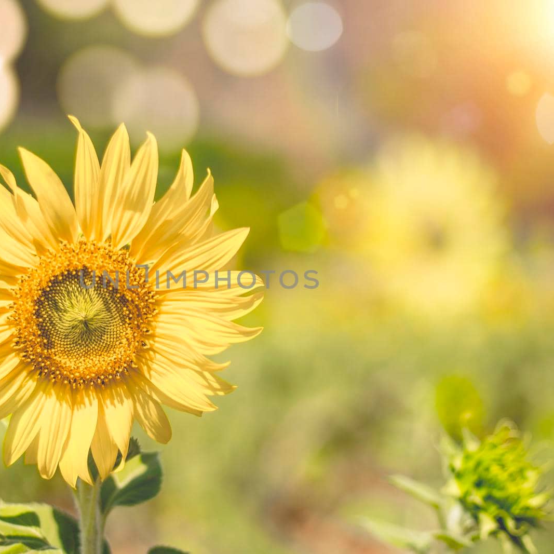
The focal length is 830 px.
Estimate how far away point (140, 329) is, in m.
0.34
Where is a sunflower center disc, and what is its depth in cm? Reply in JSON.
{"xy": [83, 315], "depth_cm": 35.3}
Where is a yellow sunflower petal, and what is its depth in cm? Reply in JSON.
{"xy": [88, 185], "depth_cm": 33.6}
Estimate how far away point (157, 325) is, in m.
0.34
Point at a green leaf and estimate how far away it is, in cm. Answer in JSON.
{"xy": [459, 406], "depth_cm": 42.1}
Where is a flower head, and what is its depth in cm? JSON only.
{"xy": [79, 307], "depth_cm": 35.4}
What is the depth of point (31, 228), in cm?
33.3
